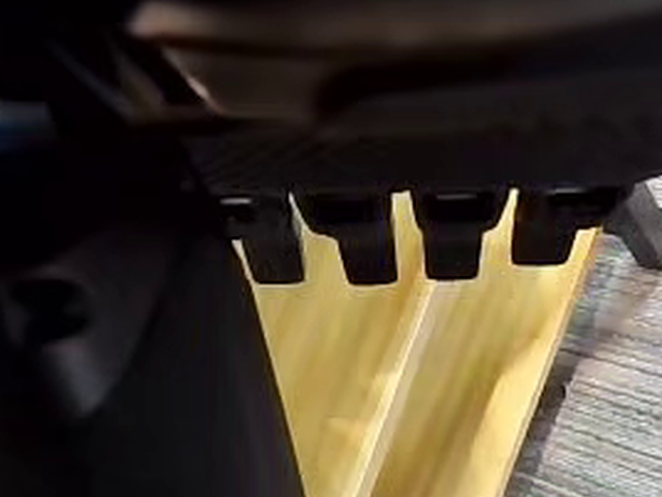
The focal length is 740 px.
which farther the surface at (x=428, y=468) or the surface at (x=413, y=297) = The surface at (x=428, y=468)
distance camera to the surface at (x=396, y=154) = 6.3cm
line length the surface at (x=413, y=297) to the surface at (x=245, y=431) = 30.0cm
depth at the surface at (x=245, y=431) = 5.8cm
